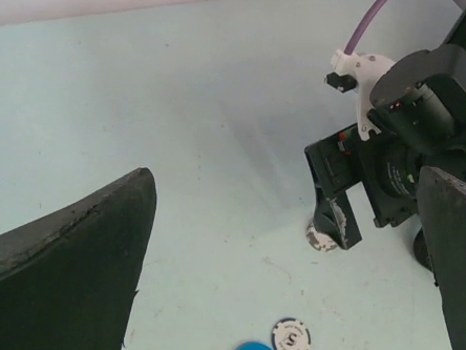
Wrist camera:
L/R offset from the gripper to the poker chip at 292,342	4 millimeters right
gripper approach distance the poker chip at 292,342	37 millimeters
